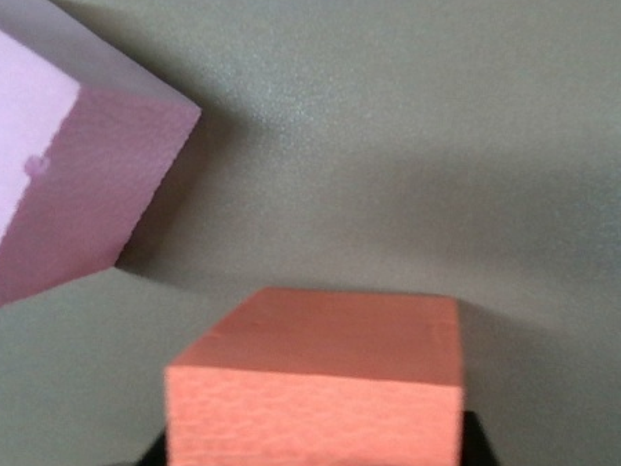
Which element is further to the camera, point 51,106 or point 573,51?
point 573,51

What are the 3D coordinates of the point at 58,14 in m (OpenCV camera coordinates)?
(-0.071, -0.062, 0.159)

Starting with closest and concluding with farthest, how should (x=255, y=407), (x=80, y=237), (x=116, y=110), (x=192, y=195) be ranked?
1. (x=255, y=407)
2. (x=116, y=110)
3. (x=80, y=237)
4. (x=192, y=195)

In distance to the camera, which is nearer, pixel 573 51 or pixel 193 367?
pixel 193 367

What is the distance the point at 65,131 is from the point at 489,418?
0.136 metres

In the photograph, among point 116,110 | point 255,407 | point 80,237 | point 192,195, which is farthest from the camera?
point 192,195

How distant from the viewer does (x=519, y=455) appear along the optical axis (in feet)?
0.512

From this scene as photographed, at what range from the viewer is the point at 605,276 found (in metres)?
0.144

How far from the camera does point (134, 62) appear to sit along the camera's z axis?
0.536ft

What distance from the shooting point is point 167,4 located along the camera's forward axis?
6.34 inches

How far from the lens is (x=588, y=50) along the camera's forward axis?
138 mm

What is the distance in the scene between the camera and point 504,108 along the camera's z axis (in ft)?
0.474

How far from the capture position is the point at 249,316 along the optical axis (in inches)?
5.26

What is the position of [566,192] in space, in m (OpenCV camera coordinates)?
(0.072, -0.011, 0.144)

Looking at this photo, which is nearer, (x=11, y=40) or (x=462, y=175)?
(x=11, y=40)

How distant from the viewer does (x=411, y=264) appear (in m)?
0.156

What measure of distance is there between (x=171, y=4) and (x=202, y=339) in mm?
101

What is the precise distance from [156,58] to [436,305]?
10.9 cm

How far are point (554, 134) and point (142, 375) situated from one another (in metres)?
0.148

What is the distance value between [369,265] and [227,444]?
0.234 feet

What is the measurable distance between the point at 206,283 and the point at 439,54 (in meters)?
0.097

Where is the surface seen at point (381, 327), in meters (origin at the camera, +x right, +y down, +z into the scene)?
(0.017, 0.023, 0.126)

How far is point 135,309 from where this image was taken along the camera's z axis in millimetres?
177
